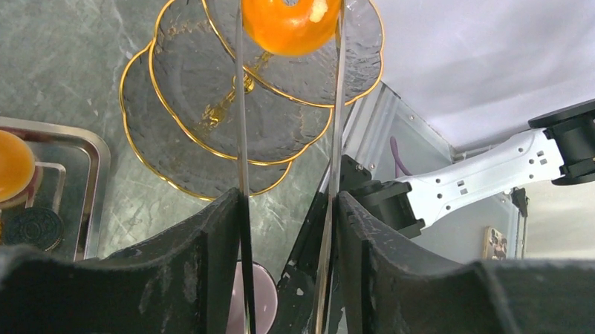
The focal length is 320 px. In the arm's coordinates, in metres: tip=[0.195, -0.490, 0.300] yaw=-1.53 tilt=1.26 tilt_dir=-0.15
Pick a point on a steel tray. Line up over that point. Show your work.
Steel tray: pixel (93, 145)
Where the gripper would land: (176, 236)
Gap right in the image ≈ -0.103 m
Gap up in the image ≈ 0.093 m
Image right, in the arm's axes = (cos(yaw), sin(yaw)) = (cos(-1.53), sin(-1.53)) = (0.041, -0.999)
Image up, in the arm's axes = (-sin(yaw), cos(yaw)) = (0.999, 0.041)
Move = gap right × image right + gap up × image up = -0.103 × (0.041, -0.999) + 0.093 × (0.999, 0.041) = (0.089, 0.107) m
New position = tip + move = (0.195, -0.490) + (0.089, 0.107) = (0.284, -0.383) m
Length of the move = √(0.089² + 0.107²) = 0.139 m
Lined up already (within 0.02 m)? 0.139 ≥ 0.02, so no
